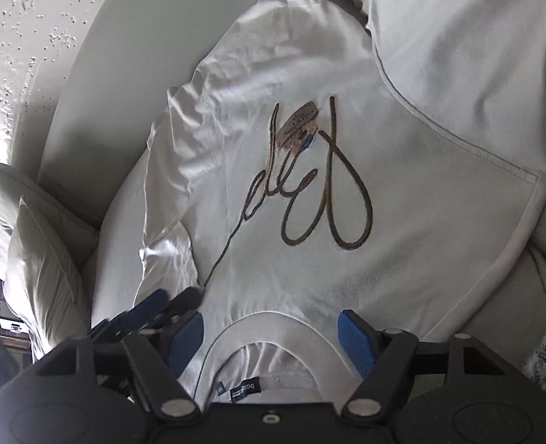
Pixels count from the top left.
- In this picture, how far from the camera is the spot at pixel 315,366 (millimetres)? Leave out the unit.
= 170
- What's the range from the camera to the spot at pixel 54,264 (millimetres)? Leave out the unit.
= 719
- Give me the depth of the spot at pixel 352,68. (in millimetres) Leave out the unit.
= 245
